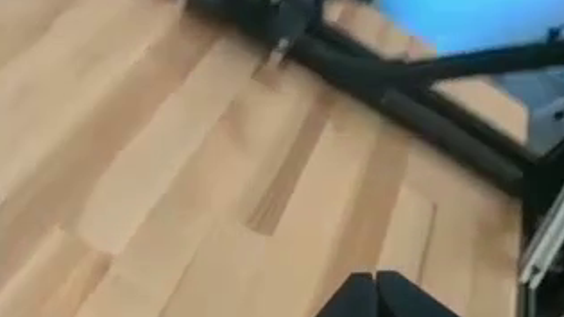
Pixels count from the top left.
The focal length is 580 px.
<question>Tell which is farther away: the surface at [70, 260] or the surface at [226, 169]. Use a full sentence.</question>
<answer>Between the surface at [70, 260] and the surface at [226, 169], the more distant from the lens is the surface at [226, 169].</answer>
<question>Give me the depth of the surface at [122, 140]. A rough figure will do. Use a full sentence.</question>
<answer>Measured from the camera, the surface at [122, 140] is 459 millimeters away.</answer>
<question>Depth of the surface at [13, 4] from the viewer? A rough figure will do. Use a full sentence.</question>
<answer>The distance from the camera to the surface at [13, 4] is 505 millimeters.</answer>
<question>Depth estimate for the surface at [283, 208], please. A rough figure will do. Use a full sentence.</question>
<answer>The estimated depth of the surface at [283, 208] from the camera is 480 millimeters.</answer>
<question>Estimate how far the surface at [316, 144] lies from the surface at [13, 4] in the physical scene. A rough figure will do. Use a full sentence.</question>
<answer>The real-world distance between the surface at [13, 4] and the surface at [316, 144] is approximately 282 millimeters.</answer>
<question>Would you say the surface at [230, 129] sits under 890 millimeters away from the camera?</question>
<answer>yep</answer>
